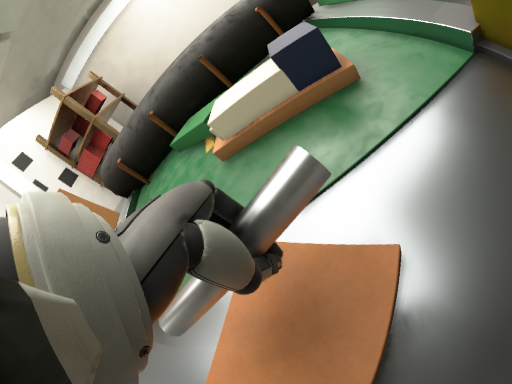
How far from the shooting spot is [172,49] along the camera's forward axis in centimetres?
221.5

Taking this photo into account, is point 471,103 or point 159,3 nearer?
point 471,103

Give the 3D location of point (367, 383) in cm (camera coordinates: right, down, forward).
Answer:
(7.7, 13.2, 8.3)

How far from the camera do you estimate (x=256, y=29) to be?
523 millimetres

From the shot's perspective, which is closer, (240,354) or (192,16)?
(240,354)

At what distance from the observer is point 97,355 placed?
0.017 meters

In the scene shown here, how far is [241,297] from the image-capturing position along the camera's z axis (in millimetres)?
195

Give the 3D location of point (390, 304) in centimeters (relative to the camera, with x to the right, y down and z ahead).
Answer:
(9.3, 7.8, 10.7)

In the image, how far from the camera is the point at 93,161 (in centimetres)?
162.4

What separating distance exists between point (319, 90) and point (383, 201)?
202 millimetres

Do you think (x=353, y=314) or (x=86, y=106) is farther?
(x=86, y=106)

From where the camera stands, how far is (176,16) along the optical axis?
1910mm

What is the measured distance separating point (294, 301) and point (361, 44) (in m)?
0.455

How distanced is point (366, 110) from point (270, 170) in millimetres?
160

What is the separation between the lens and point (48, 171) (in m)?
1.272

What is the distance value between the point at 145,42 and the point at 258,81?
2.971 m

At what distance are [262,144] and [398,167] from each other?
0.225 m

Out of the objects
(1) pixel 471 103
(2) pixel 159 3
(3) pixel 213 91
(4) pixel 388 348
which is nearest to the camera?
(4) pixel 388 348

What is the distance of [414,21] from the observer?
187mm

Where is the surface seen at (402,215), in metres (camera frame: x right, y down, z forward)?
(0.132, 0.021, 0.153)

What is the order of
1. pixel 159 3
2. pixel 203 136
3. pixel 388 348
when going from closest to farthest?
pixel 388 348
pixel 203 136
pixel 159 3

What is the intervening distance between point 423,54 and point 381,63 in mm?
77

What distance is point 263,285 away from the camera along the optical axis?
0.612 ft
